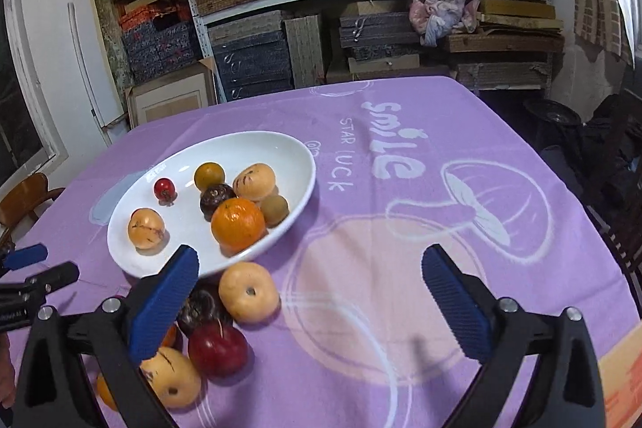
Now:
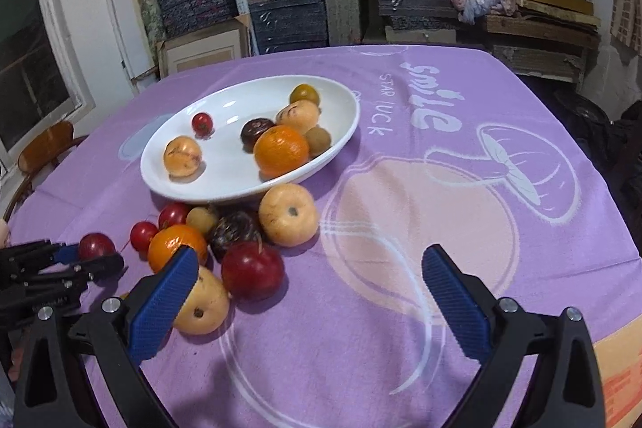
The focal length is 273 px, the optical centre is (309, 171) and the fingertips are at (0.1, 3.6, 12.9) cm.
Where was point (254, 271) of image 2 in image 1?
[218, 354]
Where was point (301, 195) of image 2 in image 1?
[258, 274]
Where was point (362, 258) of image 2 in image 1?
[324, 329]
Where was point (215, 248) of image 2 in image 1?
[183, 326]
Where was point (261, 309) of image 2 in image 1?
[232, 382]
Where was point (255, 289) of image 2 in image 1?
[221, 368]
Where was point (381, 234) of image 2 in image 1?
[342, 303]
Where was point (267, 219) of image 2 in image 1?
[227, 300]
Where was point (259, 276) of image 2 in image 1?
[223, 358]
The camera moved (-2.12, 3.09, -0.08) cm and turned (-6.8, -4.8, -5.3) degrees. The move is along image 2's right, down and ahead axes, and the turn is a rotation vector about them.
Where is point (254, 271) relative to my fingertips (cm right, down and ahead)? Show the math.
In image 1: (218, 354)
Lens distortion: too large to triangulate
Depth by eye ≈ 14.9 cm
Right of the camera ≈ -3.2 cm
Down from the camera ≈ 5.8 cm
Offset = (right, down, depth) - fingertips = (-3.2, 5.8, 14.9) - (0.1, 3.6, 12.9) = (-3.3, 2.2, 2.0) cm
Is that point where the fingertips would close? no
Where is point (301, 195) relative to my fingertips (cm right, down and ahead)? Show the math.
In image 1: (258, 274)
Lens distortion: too large to triangulate
Depth by eye ≈ 19.6 cm
Right of the camera = (x - centre x) * depth / focal length = (301 - 309) * 19.6 / 273 = -0.6 cm
Down from the camera = (y - centre y) * depth / focal length = (195 - 171) * 19.6 / 273 = 1.7 cm
Offset = (right, down, depth) - fingertips = (-0.6, 1.7, 19.6) - (0.1, 3.6, 12.9) = (-0.7, -1.9, 6.7) cm
Is that point where the fingertips would close? no
